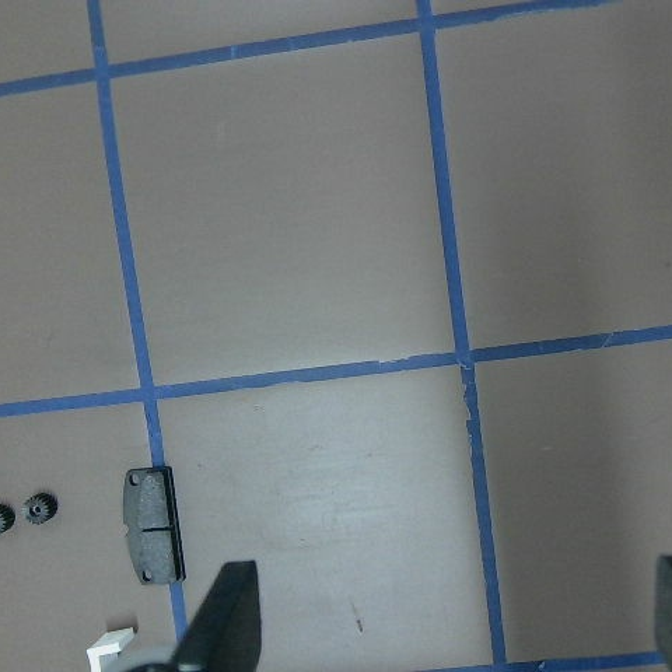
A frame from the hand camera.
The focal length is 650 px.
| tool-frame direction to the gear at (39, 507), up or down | Down |
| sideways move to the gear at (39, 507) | Left by 291 mm |
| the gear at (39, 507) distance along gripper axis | 320 mm |
